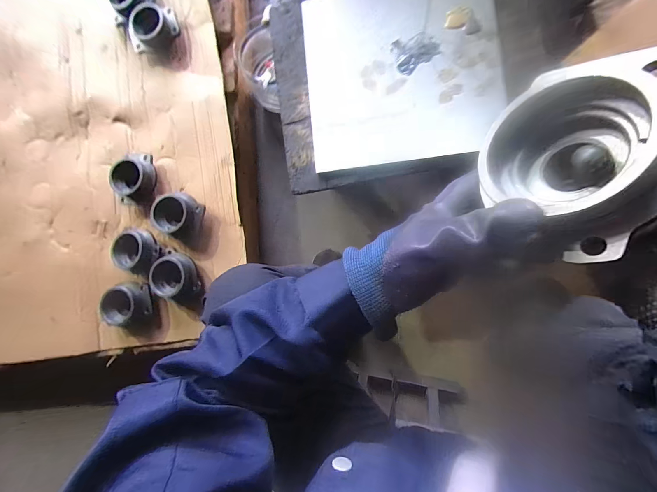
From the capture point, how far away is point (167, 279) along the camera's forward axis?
0.669m

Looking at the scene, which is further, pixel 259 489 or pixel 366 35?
pixel 366 35

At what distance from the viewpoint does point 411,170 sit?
0.497 metres

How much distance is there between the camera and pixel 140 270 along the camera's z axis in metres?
0.688

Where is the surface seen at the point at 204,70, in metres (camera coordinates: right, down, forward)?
(-0.294, -0.417, 0.715)

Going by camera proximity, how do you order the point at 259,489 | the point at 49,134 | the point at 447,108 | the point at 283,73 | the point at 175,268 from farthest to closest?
1. the point at 49,134
2. the point at 175,268
3. the point at 283,73
4. the point at 447,108
5. the point at 259,489

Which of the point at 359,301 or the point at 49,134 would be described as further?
the point at 49,134

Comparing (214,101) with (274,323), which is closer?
(274,323)

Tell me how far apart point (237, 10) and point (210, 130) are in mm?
335

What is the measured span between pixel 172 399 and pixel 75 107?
0.938 meters

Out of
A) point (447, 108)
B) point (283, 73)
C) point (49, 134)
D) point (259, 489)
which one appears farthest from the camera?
point (49, 134)

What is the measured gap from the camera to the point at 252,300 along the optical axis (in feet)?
0.813

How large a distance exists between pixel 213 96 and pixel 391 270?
68.2 centimetres

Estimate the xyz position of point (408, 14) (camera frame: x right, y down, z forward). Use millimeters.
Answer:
(131, -377, 490)

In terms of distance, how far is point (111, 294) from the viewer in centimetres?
67.2

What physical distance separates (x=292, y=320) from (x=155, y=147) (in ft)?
2.301

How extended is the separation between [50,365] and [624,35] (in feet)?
4.204

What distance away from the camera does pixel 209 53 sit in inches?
27.61

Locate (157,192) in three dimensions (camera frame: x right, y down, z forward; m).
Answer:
(-0.398, -0.124, 0.700)

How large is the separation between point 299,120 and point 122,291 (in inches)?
21.71

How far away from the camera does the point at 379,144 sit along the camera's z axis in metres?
0.488

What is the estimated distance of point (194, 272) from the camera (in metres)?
0.677

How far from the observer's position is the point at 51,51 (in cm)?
78.9
